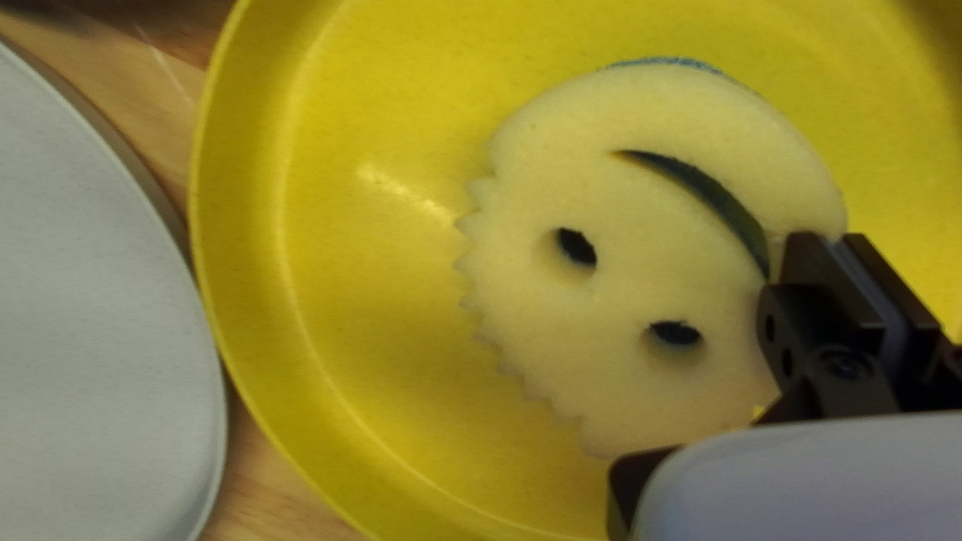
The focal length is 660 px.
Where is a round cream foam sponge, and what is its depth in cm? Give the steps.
Location: (634, 235)
Edge pixels: (523, 382), (779, 112)
Span in the image = sqrt((779 - 523)**2 + (382 - 112)**2) = 372 px
Physical span ~ 9.9 cm
Depth = focal length * physical span / span in the image = 660 * 9.9 / 372 = 17.6 cm
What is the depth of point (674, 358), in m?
0.177
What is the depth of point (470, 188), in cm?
17.2
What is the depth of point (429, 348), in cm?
22.8
